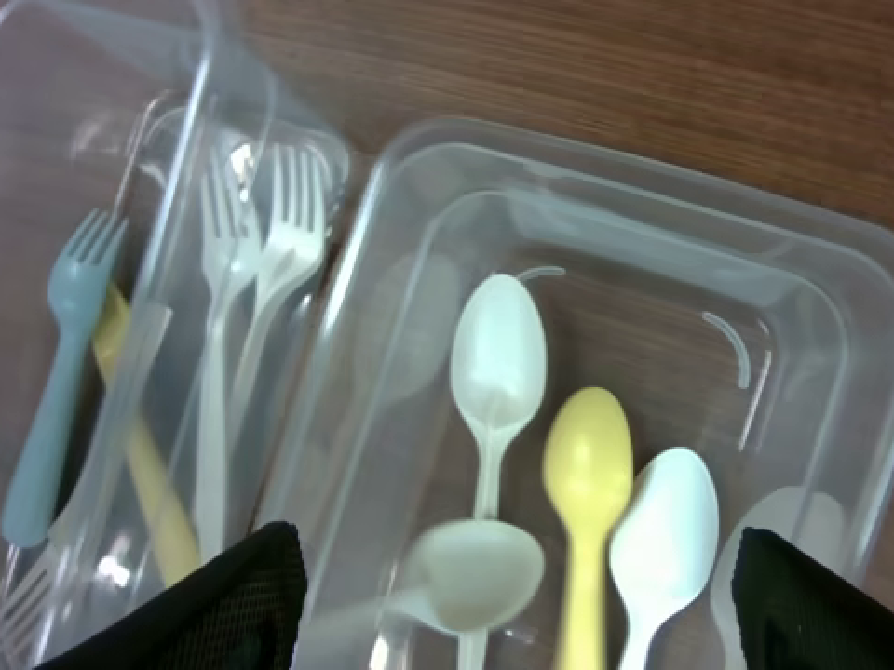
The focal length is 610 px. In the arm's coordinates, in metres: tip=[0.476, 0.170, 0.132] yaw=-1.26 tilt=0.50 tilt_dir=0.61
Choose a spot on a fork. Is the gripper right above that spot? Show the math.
Fork: at (82, 268)
Where the gripper would land: (575, 444)
Offset right in the image ≈ -0.209 m
Offset up in the image ≈ 0.068 m
Image right, in the arm's axes = (cos(yaw), sin(yaw)) = (cos(-1.26), sin(-1.26)) = (0.306, -0.952)
Image up, in the arm's axes = (-sin(yaw), cos(yaw)) = (0.952, 0.306)
Move = offset right × image right + offset up × image up = -0.209 × (0.306, -0.952) + 0.068 × (0.952, 0.306) = (0.001, 0.220) m
New position = tip + move = (0.476, 0.170) + (0.001, 0.220) = (0.477, 0.390) m
Distance to move = √(0.001² + 0.220²) = 0.220 m
Lined up (within 0.02 m)? 0.220 ≥ 0.02, so no
